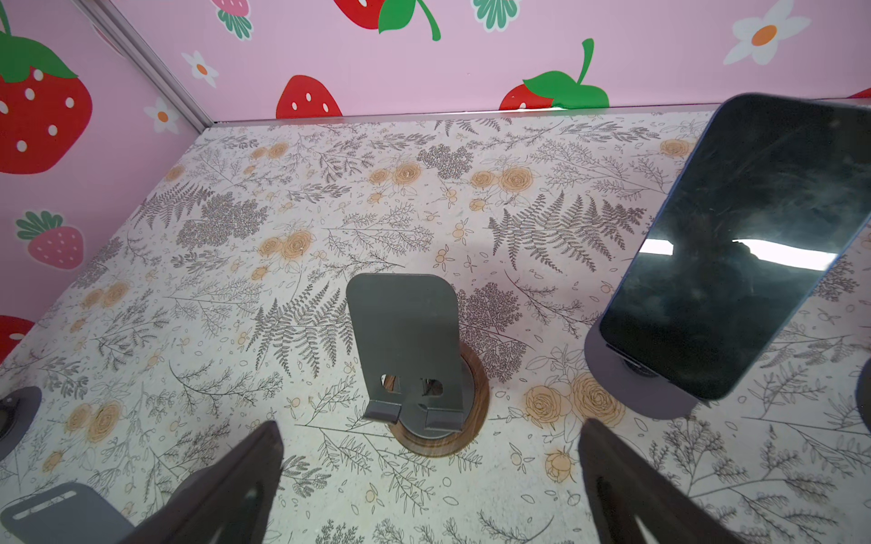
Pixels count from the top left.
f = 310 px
Operator: Where do I need to move, side to side and up and down, to be pointing at the phone at pixel x=766, y=208, in millimeters?
Robot: 170 millimetres to the right / 42 millimetres up
Operator: How far left or right of the fingertips is the grey stand at pixel x=648, y=395, in millimeters?
Robot: 169 millimetres to the right
Operator: How much space is there between your fingertips and the wooden disc at pixel x=424, y=446, in millimeters?
Robot: ~172 millimetres
Operator: What's the depth of the grey stand at pixel x=648, y=395 in this frame, in millimeters?
Robot: ~232 millimetres
Operator: Question for the scene: gripper goes 200 millimetres ahead in its facing direction — is the phone at pixel x=766, y=208 still beyond it? Answer yes or no.
Robot: no
